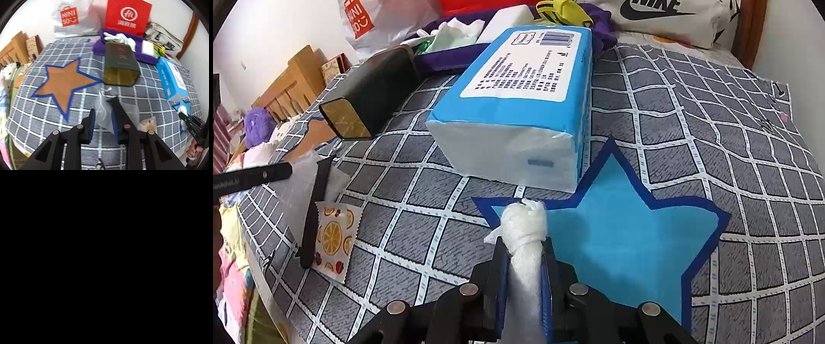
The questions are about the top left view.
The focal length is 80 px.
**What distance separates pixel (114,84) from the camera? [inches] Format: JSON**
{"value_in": 8.0}

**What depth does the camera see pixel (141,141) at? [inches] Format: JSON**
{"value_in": 2.4}

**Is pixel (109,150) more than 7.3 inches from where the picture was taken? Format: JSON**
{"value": false}

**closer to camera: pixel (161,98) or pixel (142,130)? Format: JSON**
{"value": "pixel (142,130)"}

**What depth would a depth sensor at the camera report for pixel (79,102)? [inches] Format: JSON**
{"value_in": 6.7}

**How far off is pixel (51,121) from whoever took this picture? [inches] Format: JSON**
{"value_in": 5.5}

